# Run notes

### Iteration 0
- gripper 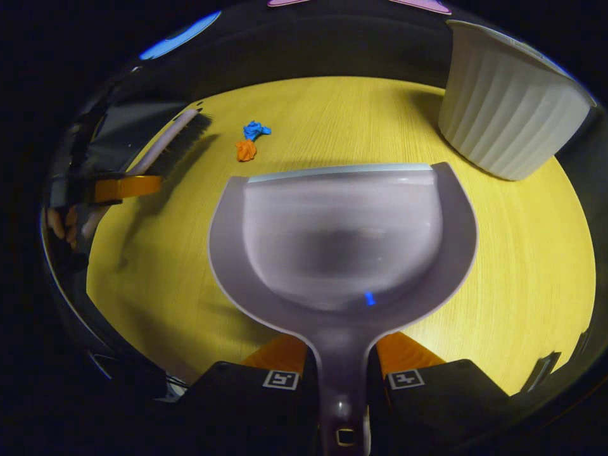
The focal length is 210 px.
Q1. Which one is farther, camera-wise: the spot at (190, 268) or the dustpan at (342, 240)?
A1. The spot at (190, 268)


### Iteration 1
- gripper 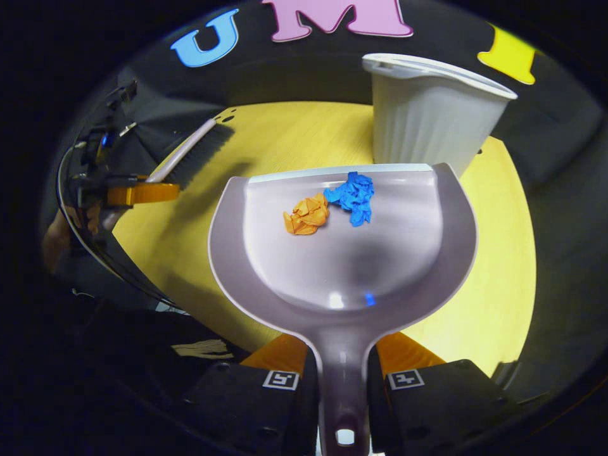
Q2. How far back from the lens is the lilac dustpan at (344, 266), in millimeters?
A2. 155 mm

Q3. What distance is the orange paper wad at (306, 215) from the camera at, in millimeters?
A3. 171 mm

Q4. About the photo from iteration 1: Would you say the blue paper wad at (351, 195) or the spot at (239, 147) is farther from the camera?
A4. The spot at (239, 147)

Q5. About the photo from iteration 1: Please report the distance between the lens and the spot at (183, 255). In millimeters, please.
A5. 248 mm

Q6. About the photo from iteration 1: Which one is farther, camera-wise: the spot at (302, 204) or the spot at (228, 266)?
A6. The spot at (302, 204)

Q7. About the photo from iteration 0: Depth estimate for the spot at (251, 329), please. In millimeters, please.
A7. 168 mm

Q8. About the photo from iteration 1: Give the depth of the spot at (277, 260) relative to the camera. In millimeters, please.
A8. 171 mm

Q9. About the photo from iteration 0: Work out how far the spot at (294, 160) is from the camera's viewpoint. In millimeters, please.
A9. 243 mm

